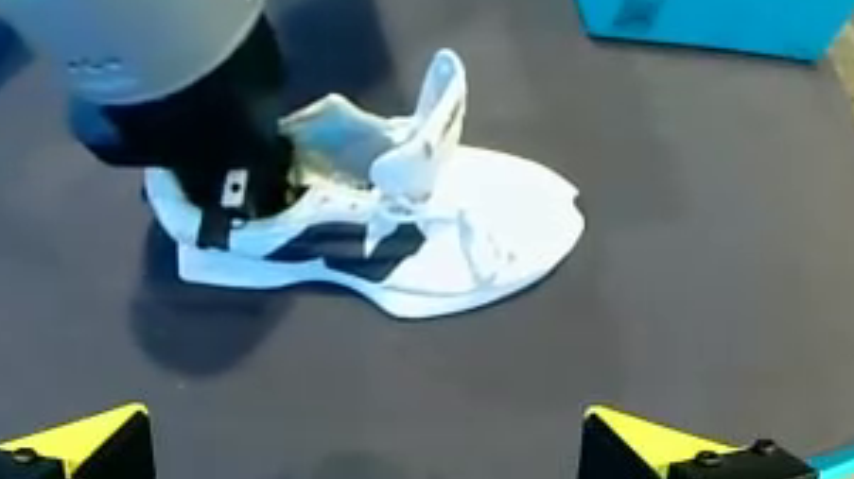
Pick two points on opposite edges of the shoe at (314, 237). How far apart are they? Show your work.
Real span ≈ 23.6 cm
Opposite edges: (201, 282), (515, 158)
Span in the image = √((515 - 201)² + (282 - 158)²) = 338 px
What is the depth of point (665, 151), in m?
0.472
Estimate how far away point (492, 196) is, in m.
0.379
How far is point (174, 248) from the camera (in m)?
0.427
